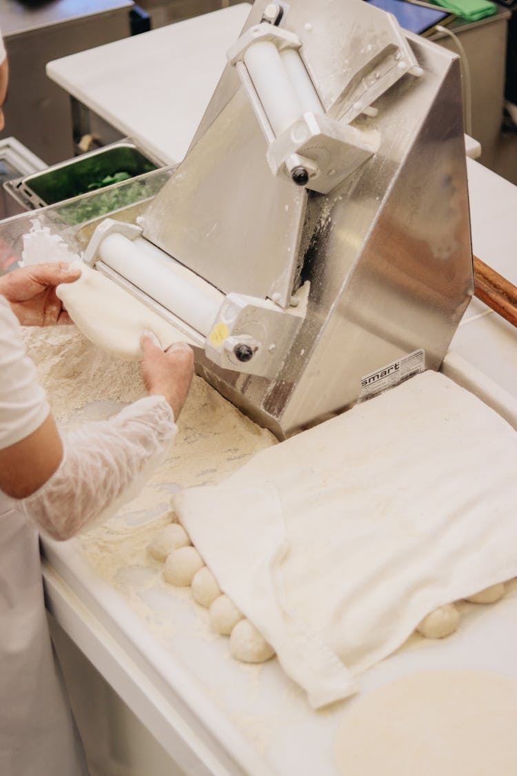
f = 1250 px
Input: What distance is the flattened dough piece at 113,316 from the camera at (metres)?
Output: about 1.92 m
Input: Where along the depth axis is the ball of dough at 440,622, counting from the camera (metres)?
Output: about 1.70 m
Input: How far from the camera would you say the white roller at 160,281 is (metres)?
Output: about 1.97 m
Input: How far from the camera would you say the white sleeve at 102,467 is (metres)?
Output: about 1.70 m
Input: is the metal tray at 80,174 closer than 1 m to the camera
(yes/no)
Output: no
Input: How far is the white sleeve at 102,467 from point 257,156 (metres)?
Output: about 0.58 m
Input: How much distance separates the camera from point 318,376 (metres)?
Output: about 1.90 m
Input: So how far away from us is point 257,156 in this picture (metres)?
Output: about 1.97 m
